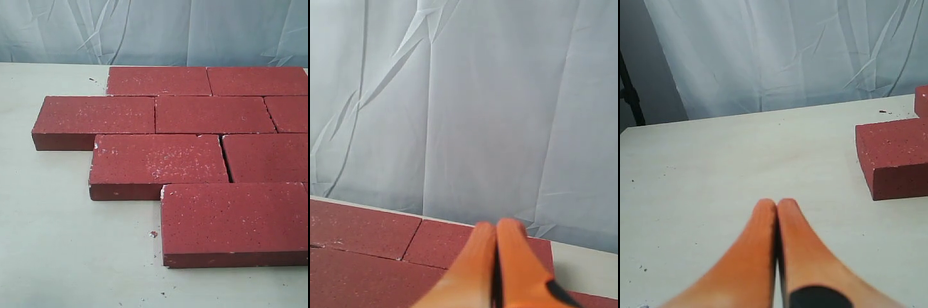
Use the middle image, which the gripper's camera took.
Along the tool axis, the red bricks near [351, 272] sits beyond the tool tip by 12.1 inches.
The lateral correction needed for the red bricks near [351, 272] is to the left.
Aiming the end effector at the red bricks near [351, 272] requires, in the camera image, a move down.
